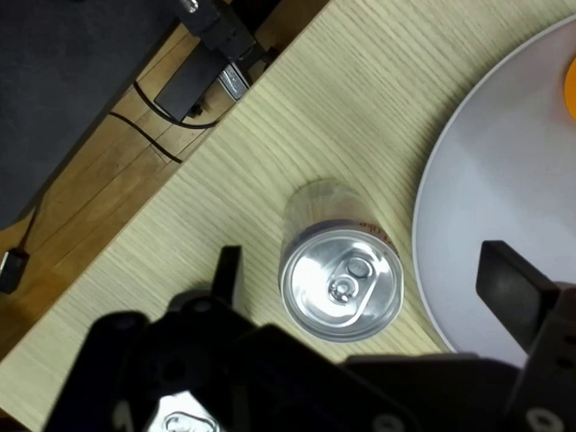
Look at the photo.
Input: I'd like to know the distance between the silver Coke can at x=342, y=285 and the spot at pixel x=85, y=102. Tell me briefly.
Output: Just about 18.4cm.
Input: What's the length of the vector from the spot at pixel x=204, y=63 to the spot at pixel x=554, y=405? Tell me briefly.
Output: Roughly 97.2cm in a straight line.
Input: Which object has the greater depth, the silver Coke can at x=342, y=285 or the spot at pixel x=407, y=50? Tell me briefly.
Output: Farther: the spot at pixel x=407, y=50
Input: Compute the depth of the spot at pixel x=334, y=300 in camera coordinates. Tell me briefly.
Output: About 19.7cm.
Input: Pick the farther one: the spot at pixel x=85, y=102 or the spot at pixel x=514, y=375. Tell me briefly.
Output: Probably the spot at pixel x=85, y=102.
Input: Estimate the distance that separates the spot at pixel x=8, y=114 and the spot at pixel x=514, y=375. Tell me briefly.
Output: That's roughly 28.6cm.
Input: How far is the spot at pixel x=8, y=114 from me, looking through this camera? Tell me briefly.
Output: Roughly 25.9cm.
